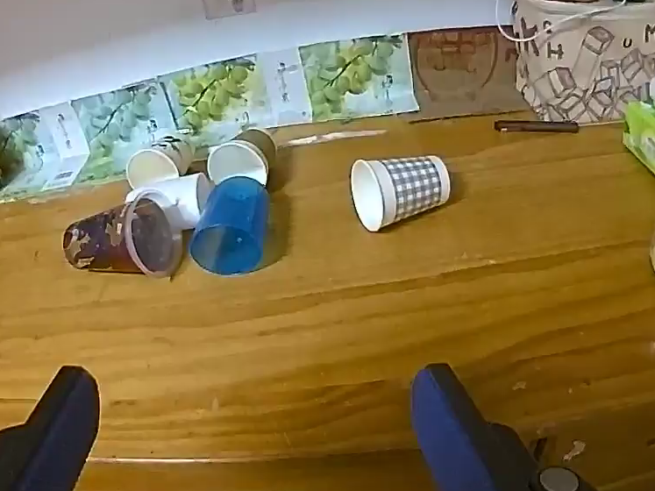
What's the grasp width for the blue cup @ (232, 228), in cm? 7.1 cm
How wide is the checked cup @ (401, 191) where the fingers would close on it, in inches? 2.4 in
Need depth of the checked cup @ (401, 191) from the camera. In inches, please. 20.0 in
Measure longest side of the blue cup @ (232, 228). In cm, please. 10.8 cm
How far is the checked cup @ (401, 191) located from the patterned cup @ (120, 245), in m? 0.278 m
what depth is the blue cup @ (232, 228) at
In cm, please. 52.5 cm
